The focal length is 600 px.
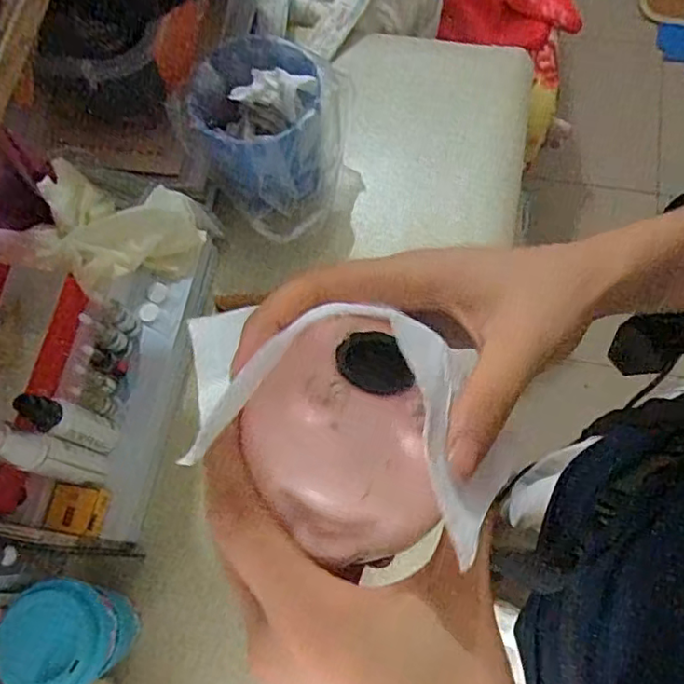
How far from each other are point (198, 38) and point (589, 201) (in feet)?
3.870

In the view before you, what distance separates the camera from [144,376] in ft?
1.939

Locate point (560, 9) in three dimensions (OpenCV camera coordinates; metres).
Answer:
(0.353, -0.535, 0.988)

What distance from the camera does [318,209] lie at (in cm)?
67.0

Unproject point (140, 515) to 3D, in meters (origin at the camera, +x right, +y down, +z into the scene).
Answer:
(-0.189, 0.163, 0.562)

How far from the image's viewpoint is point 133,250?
1.948 feet

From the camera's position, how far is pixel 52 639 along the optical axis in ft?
1.491

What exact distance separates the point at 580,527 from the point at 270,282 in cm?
44.6

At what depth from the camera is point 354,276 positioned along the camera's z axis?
24.8cm

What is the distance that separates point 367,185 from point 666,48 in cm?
140.0

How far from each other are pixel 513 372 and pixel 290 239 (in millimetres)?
460

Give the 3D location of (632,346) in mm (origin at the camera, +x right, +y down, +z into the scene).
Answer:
(166, 3, 339)

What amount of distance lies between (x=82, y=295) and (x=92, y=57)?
22.1 centimetres

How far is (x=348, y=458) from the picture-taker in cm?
20.2

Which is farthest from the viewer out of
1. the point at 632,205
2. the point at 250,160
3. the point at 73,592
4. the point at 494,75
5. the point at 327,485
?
the point at 632,205

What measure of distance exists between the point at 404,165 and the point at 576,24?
0.553 metres

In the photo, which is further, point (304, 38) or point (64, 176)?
point (304, 38)

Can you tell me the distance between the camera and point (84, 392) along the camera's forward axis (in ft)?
1.799

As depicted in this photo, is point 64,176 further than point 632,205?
No

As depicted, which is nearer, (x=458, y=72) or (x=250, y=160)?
(x=250, y=160)

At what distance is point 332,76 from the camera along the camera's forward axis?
60.7 cm

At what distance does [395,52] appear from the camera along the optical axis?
752 millimetres

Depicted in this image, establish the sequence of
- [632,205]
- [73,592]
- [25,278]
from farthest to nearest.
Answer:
[632,205]
[25,278]
[73,592]
